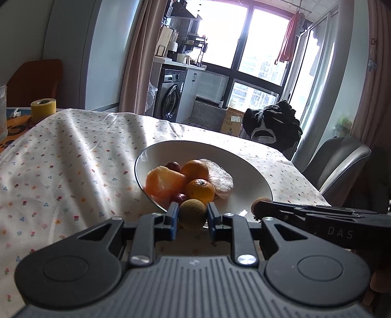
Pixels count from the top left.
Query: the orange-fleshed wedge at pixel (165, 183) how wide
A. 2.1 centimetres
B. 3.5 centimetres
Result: B.
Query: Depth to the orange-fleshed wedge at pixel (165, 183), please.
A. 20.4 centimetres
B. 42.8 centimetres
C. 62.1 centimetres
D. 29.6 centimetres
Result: A.
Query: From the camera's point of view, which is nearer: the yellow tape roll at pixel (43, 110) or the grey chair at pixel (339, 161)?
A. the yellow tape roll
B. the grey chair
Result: A.
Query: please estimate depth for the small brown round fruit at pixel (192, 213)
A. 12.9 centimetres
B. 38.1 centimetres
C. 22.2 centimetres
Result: A.
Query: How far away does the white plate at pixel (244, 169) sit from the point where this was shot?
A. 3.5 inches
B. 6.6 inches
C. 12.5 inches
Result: C.
